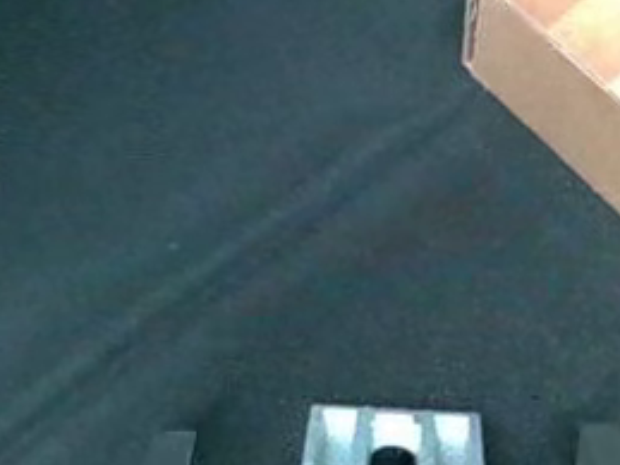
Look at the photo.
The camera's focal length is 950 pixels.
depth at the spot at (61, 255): 8.6 inches
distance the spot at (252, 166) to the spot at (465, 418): 3.0 inches
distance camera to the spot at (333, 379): 8.1 inches
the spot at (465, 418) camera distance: 7.6 inches
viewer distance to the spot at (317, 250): 8.5 inches
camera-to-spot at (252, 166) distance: 8.8 inches
